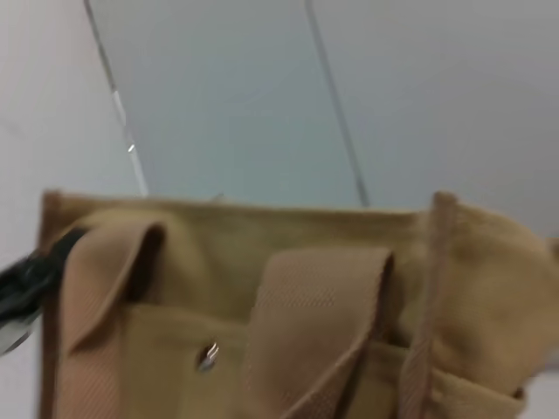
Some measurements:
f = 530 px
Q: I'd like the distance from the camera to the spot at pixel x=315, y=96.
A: 606 mm
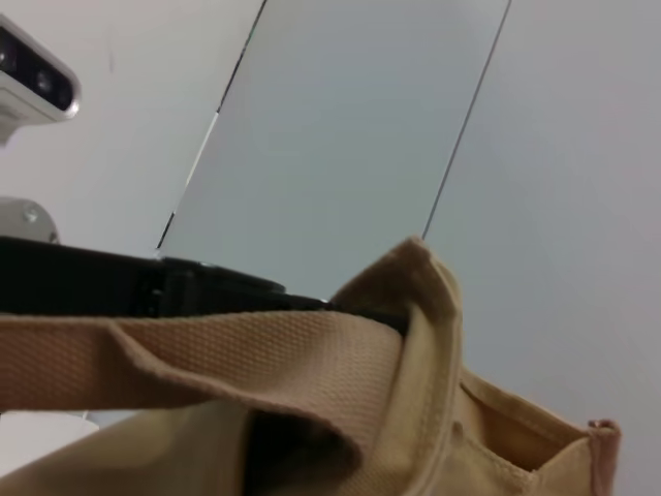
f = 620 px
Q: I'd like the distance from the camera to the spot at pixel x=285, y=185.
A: 791 mm
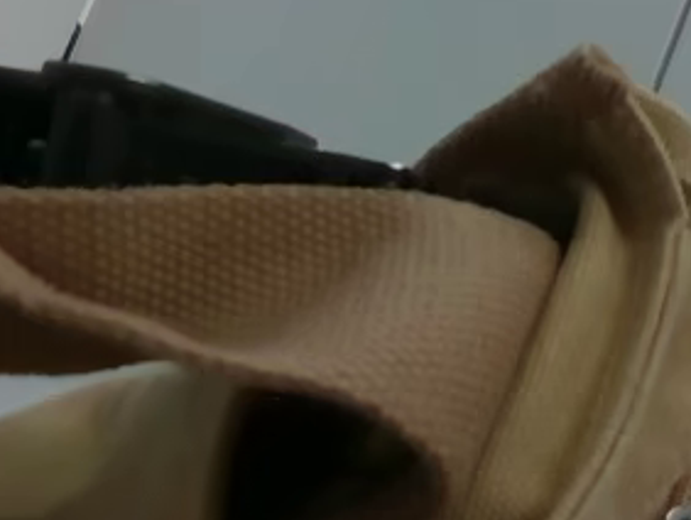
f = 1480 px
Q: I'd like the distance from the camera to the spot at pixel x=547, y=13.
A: 699 mm
